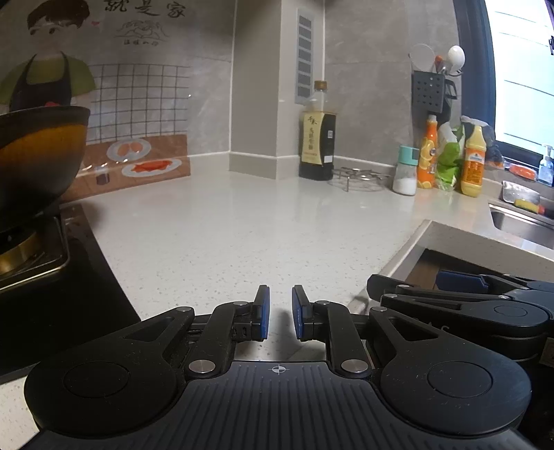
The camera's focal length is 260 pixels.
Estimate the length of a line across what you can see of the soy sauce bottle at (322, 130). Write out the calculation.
Actual size ≈ 8.5 cm
Endpoints: (302, 129), (335, 131)
Apparent size = √((335 − 302)² + (131 − 129)²) = 33 px
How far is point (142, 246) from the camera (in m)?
0.28
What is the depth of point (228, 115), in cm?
71.7
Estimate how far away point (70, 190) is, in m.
0.43
